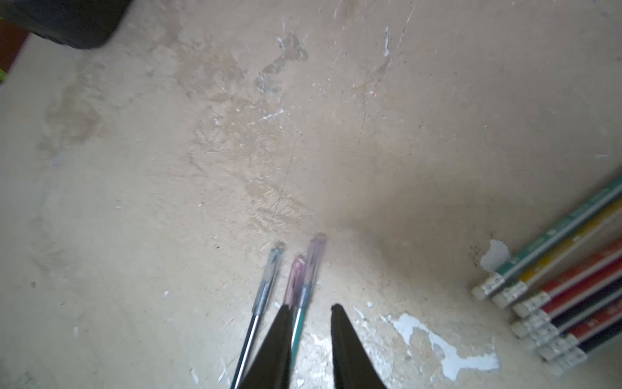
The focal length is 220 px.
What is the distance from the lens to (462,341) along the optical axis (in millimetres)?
142

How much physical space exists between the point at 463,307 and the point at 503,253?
0.042 m

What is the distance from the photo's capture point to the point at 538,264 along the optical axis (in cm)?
13.7

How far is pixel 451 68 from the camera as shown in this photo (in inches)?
6.59

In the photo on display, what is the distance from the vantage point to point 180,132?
0.212 meters

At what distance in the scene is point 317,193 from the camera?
17.5 cm

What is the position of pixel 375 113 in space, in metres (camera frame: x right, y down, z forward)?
(0.053, -0.060, 0.175)

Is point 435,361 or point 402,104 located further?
point 402,104

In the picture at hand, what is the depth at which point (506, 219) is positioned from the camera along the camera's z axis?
14.6 centimetres

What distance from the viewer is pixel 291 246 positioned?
0.569 ft

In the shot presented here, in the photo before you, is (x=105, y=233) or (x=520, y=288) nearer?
(x=520, y=288)

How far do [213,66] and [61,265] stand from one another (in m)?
0.240

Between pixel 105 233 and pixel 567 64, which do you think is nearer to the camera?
pixel 567 64

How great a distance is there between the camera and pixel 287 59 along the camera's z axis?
19.9cm

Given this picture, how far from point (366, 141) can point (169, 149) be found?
0.608ft

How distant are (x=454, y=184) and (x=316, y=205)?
10.1cm

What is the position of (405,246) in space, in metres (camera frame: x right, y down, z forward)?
(0.069, 0.035, 0.157)

